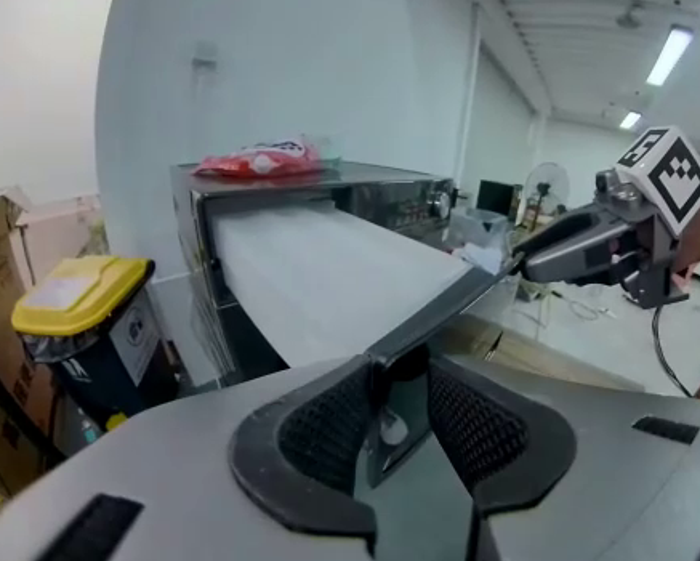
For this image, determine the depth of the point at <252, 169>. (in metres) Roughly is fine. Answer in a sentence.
The z-distance from the camera to the point at <252, 169> is 0.3 meters.
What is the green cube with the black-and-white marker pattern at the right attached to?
The cube is white, not green; it's on a gripper device.
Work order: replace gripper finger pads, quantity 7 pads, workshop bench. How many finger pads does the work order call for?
The work order calls for 7 pads.
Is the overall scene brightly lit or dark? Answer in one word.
Bright
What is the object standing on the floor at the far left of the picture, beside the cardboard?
It is a dark waste bin with a coloured lid.
